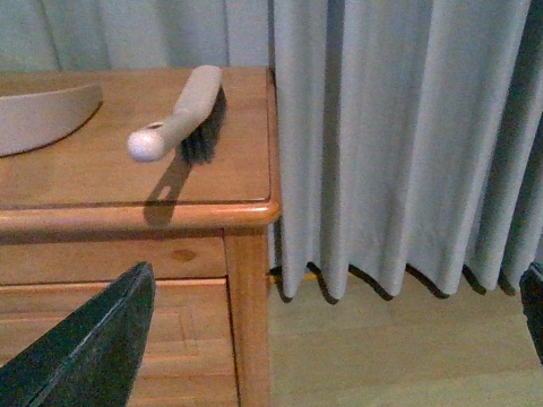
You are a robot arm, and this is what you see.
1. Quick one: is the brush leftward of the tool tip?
Yep
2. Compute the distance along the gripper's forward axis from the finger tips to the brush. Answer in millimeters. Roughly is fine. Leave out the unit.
321
